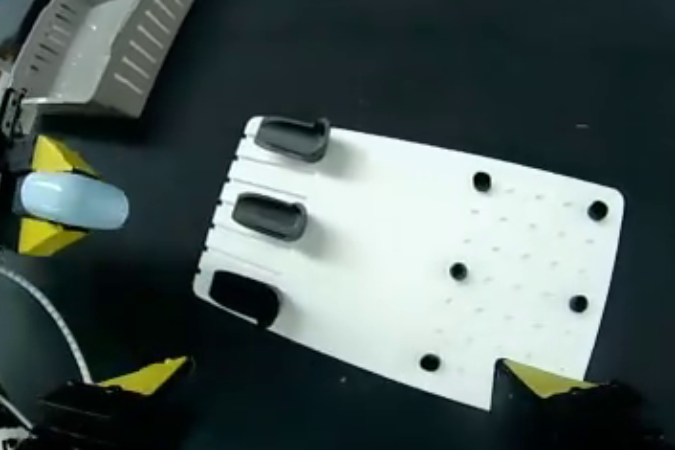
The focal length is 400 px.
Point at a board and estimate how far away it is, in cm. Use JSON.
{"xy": [530, 282], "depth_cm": 23.3}
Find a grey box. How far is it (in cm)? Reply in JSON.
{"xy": [111, 23], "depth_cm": 49.9}
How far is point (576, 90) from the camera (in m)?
0.256
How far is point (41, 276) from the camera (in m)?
0.426
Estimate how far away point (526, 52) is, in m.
0.275
